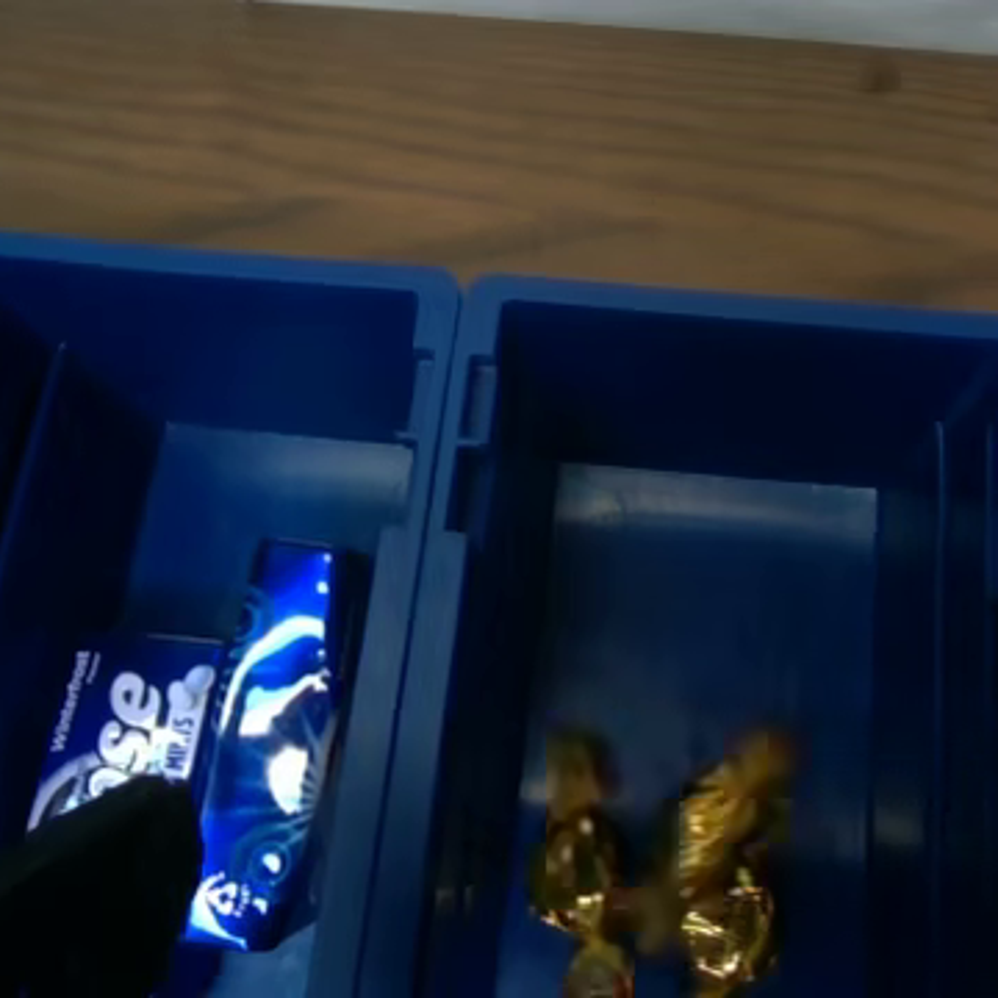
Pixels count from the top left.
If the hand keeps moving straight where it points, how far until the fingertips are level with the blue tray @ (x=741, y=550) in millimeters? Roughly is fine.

117 mm

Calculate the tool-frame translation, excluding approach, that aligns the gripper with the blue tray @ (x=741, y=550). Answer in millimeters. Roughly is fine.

25 mm right; 40 mm down

